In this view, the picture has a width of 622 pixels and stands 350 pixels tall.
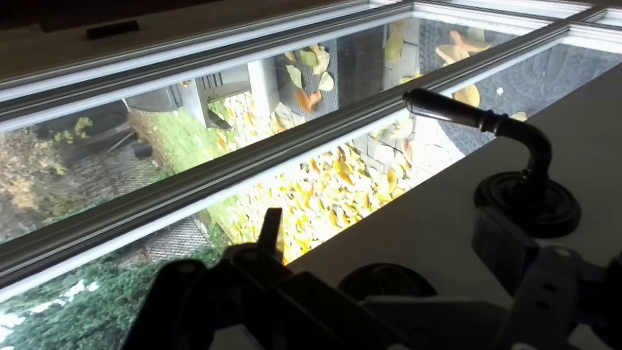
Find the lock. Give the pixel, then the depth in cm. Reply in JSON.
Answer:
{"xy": [387, 280], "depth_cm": 20.7}

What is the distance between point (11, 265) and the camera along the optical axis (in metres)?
0.271

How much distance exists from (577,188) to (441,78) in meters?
0.288

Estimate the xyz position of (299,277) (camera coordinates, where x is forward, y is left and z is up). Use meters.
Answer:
(0.097, 0.004, -0.027)

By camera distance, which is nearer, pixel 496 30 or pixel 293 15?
pixel 496 30

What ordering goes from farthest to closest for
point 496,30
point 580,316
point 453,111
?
1. point 496,30
2. point 453,111
3. point 580,316

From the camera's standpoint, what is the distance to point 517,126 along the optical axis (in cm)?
24.3

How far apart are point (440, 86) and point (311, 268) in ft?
1.260

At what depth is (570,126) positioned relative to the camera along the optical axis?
0.355 m

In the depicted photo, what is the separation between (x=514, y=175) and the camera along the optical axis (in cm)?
28.9

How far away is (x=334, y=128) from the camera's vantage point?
419 millimetres

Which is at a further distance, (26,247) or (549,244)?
(26,247)

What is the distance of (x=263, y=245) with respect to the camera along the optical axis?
4.91 inches

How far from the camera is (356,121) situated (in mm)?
436

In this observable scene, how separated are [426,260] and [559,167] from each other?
161 mm

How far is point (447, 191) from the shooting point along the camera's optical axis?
28.9 cm

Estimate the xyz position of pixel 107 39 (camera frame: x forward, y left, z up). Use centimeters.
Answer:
(82.8, 48.0, 32.1)

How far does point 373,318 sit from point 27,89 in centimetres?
80.5
